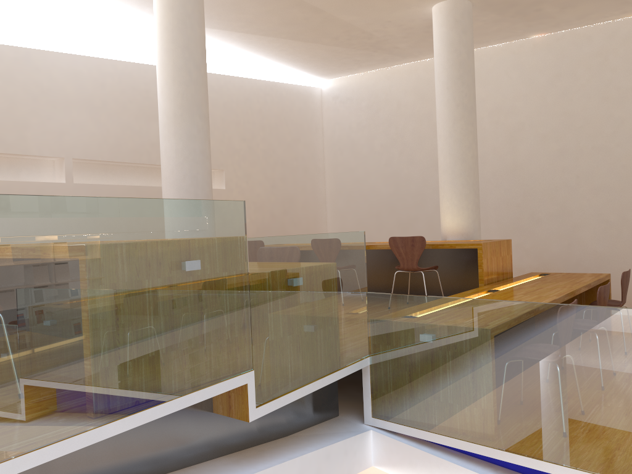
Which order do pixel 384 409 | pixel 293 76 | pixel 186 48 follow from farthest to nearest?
pixel 293 76
pixel 186 48
pixel 384 409

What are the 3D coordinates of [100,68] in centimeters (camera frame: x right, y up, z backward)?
(-236, 184, -599)

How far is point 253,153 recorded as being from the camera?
781cm

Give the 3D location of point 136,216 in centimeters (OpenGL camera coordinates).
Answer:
(-65, 7, -197)

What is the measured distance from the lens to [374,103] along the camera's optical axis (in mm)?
8462

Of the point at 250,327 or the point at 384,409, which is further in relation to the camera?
the point at 384,409

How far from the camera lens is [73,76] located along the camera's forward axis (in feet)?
18.8

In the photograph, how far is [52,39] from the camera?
570 cm

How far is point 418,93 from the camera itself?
26.3ft

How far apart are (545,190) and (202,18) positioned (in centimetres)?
468

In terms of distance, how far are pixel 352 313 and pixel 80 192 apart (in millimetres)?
3833

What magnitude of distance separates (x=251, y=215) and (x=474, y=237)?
3239mm

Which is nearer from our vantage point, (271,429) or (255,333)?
(255,333)

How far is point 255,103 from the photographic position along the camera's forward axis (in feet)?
25.8

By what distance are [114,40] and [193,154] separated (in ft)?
8.61

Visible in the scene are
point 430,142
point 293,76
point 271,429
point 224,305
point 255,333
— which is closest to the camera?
point 224,305

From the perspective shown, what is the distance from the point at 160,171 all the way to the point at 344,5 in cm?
295

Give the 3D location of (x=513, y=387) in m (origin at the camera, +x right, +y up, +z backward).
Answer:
(0.99, -0.76, -2.74)

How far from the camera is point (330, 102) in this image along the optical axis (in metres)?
8.99

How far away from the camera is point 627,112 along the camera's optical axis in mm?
6346

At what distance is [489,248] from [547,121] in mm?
2804

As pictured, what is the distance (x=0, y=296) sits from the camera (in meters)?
1.57
